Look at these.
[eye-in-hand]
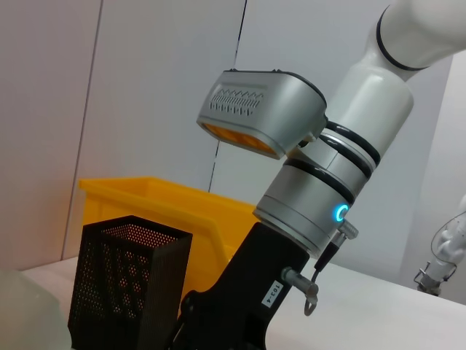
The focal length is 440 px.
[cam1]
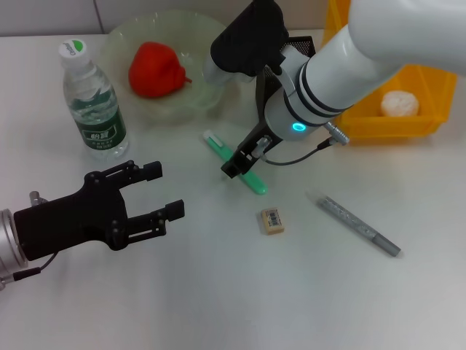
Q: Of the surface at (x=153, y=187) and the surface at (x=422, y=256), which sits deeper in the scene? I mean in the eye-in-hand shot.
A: The surface at (x=422, y=256)
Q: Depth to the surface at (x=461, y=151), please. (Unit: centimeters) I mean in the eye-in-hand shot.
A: 225.3 cm
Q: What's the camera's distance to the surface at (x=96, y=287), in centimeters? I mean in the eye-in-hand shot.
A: 37.5 cm
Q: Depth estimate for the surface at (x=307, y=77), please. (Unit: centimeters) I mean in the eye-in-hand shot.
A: 86.8 cm
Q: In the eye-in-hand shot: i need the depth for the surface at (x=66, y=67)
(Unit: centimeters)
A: 52.0 cm
